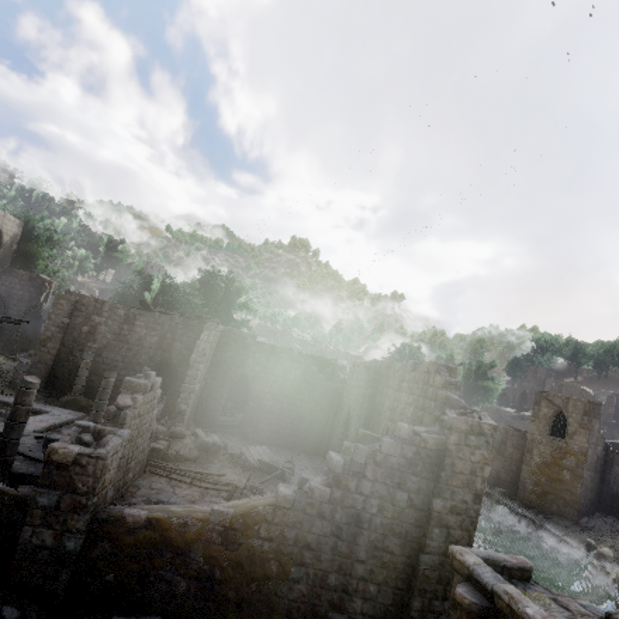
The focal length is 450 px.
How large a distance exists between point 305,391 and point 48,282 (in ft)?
75.0

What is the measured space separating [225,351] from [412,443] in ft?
69.0

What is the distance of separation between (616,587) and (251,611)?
3096 centimetres

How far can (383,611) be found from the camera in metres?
11.8

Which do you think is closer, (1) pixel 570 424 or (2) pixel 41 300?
(2) pixel 41 300

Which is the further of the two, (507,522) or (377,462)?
(507,522)

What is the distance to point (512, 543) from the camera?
37.2 m

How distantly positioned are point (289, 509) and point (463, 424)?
5.18 meters

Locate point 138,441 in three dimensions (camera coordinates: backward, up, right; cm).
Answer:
(-1605, -461, -589)

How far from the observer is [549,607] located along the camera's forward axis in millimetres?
7424

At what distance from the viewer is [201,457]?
74.5 feet

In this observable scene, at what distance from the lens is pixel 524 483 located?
1786 inches

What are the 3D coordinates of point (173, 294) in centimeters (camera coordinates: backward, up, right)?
(-4628, 139, -1357)

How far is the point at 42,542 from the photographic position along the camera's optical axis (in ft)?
35.8

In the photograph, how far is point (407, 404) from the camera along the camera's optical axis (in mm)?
16717

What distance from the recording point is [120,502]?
49.2ft

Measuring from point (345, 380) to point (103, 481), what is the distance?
21514 mm

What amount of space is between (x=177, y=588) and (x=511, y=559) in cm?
799

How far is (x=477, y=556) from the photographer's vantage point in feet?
26.9

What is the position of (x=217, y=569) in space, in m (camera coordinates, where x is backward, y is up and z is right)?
(-11.56, -6.57, -2.29)

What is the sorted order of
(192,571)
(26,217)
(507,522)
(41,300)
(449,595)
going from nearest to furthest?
(449,595)
(192,571)
(41,300)
(507,522)
(26,217)

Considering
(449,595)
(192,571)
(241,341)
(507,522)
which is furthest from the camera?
(507,522)

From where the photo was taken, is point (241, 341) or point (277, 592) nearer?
point (277, 592)
